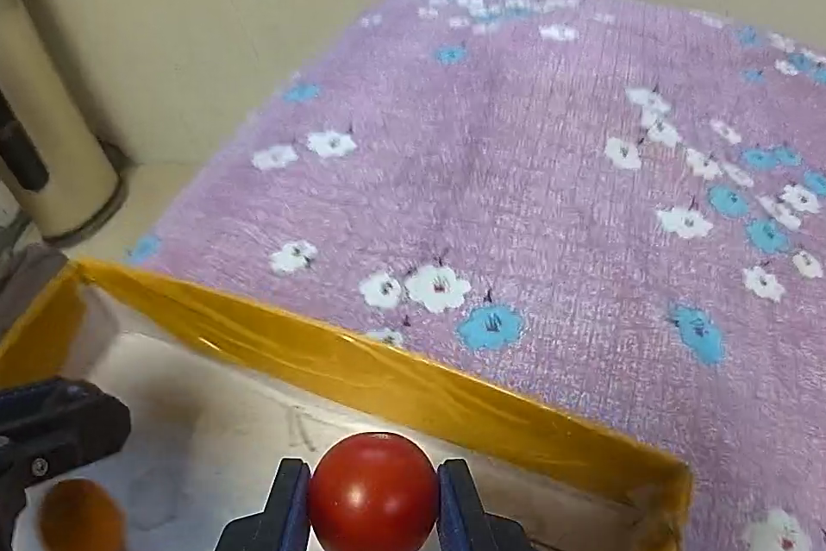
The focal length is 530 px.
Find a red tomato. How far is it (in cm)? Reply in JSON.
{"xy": [372, 491], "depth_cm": 10.3}
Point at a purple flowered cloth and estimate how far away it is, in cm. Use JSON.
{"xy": [674, 227], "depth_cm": 20.6}
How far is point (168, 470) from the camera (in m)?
0.18
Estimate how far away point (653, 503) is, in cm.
12.3
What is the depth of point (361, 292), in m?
0.22
